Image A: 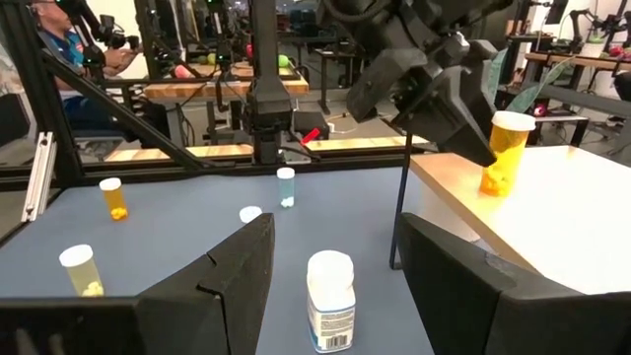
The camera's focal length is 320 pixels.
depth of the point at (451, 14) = 23.4 cm.
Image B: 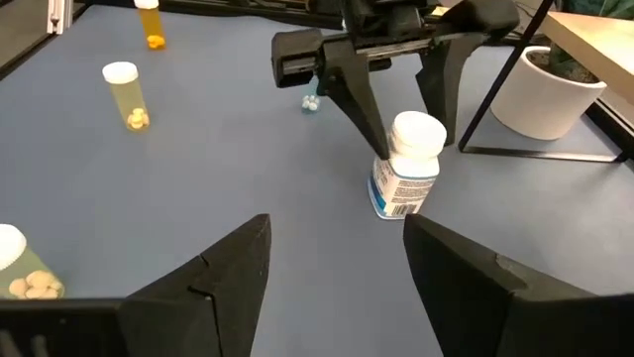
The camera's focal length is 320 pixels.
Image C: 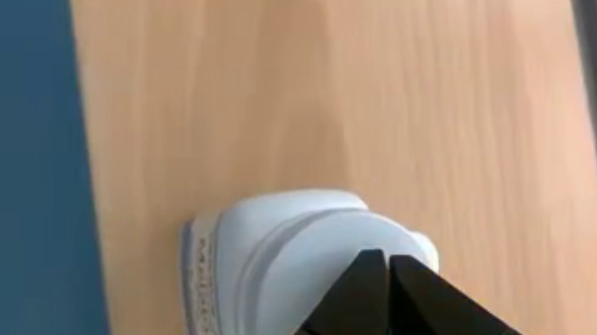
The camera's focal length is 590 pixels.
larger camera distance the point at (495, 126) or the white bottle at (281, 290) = The point at (495, 126).
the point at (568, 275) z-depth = 21.9 cm.
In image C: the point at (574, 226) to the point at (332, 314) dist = 17.7 cm.
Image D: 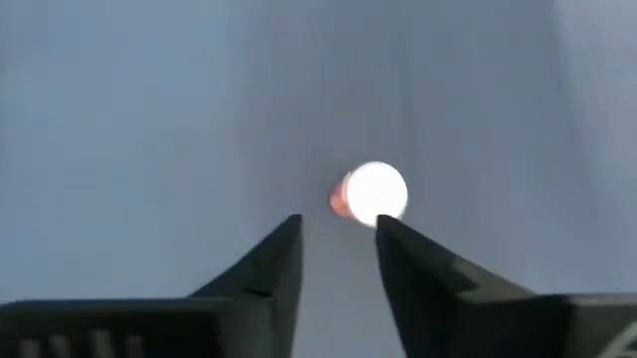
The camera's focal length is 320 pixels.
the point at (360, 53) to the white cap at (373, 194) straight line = 11.4 cm.
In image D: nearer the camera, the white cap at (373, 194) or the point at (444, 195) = The white cap at (373, 194).
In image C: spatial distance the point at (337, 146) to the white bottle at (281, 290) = 8.6 cm.
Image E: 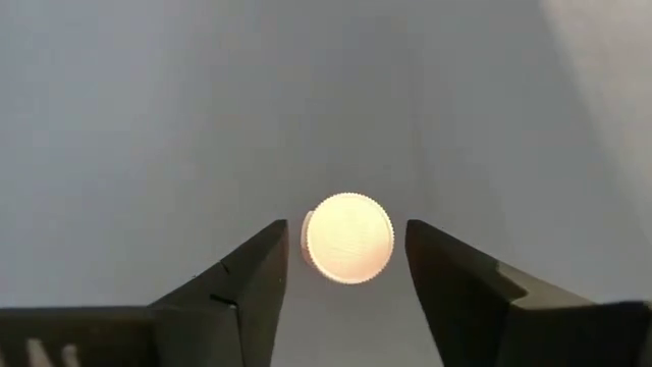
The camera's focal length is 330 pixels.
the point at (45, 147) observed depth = 14.9 cm.
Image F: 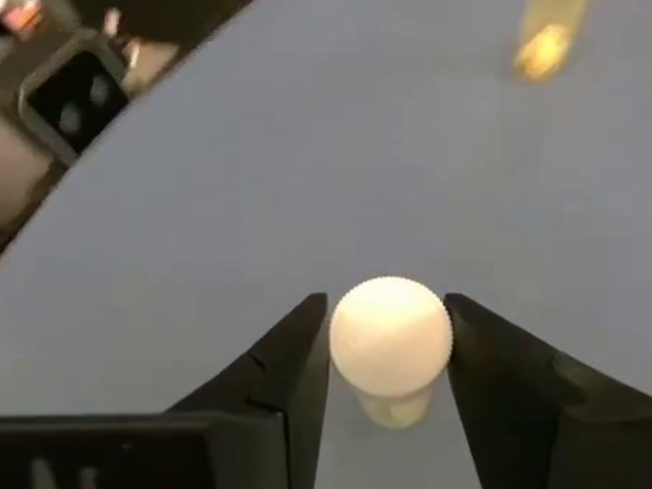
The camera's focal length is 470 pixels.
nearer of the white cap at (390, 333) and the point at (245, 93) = The white cap at (390, 333).
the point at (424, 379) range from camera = 9.0 cm.
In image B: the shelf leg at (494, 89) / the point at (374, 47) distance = 14.3 cm.
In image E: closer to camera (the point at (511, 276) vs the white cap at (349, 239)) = The point at (511, 276).
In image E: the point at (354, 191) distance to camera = 16.2 cm.
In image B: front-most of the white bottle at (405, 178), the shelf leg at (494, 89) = The white bottle.
